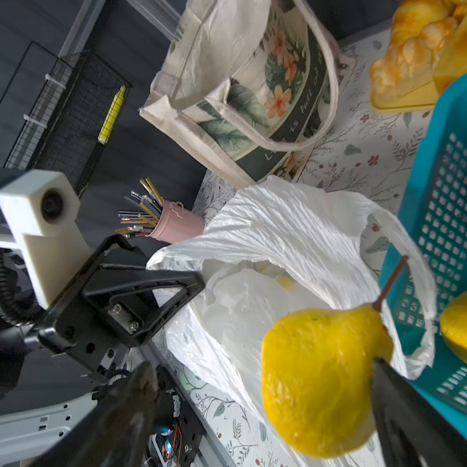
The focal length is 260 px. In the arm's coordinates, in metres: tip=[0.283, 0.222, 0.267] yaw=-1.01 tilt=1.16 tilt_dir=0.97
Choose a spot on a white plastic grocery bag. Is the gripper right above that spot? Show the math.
White plastic grocery bag: at (289, 226)
Spot straight below the gripper: (265, 377)
Error right in the image ≈ -0.026 m (measured parallel to the ground, though from here the point appears right of the landing spot)
Error up in the image ≈ 0.096 m
Image right, in the arm's axes = (cos(yaw), sin(yaw)) = (cos(-1.01), sin(-1.01)) = (0.532, -0.847)
Image up, in the arm's axes = (-sin(yaw), cos(yaw)) = (0.847, 0.532)
Move = error right * image right + error up * image up = -0.026 * (0.532, -0.847) + 0.096 * (0.847, 0.532) = (0.067, 0.073) m
Target = tip + move = (0.283, 0.222) + (0.067, 0.073) = (0.350, 0.295) m
Length of the move = sqrt(0.067^2 + 0.073^2) = 0.099 m
Lined up (within 0.02 m)? 0.099 >= 0.02, so no
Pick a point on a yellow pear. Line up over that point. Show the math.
Yellow pear: at (321, 380)
Spot straight below the gripper: (265, 377)
Error right in the image ≈ 0.019 m
Error up in the image ≈ 0.000 m
Image right, in the arm's axes = (cos(yaw), sin(yaw)) = (cos(-1.01), sin(-1.01)) = (0.532, -0.847)
Image up, in the arm's axes = (-sin(yaw), cos(yaw)) = (0.847, 0.532)
Move = error right * image right + error up * image up = 0.019 * (0.532, -0.847) + 0.000 * (0.847, 0.532) = (0.010, -0.016) m
Target = tip + move = (0.283, 0.222) + (0.010, -0.016) = (0.293, 0.206) m
Length of the move = sqrt(0.010^2 + (-0.016)^2) = 0.019 m
Lined up before moving (within 0.02 m)? 0.019 < 0.02, so yes
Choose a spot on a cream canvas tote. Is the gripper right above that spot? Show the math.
Cream canvas tote: at (240, 81)
Spot straight below the gripper: (265, 377)
Error right in the image ≈ -0.064 m
Error up in the image ≈ 0.278 m
Image right, in the arm's axes = (cos(yaw), sin(yaw)) = (cos(-1.01), sin(-1.01)) = (0.532, -0.847)
Image up, in the arm's axes = (-sin(yaw), cos(yaw)) = (0.847, 0.532)
Move = error right * image right + error up * image up = -0.064 * (0.532, -0.847) + 0.278 * (0.847, 0.532) = (0.201, 0.202) m
Target = tip + move = (0.283, 0.222) + (0.201, 0.202) = (0.484, 0.424) m
Length of the move = sqrt(0.201^2 + 0.202^2) = 0.285 m
Lined up (within 0.02 m)? 0.285 >= 0.02, so no
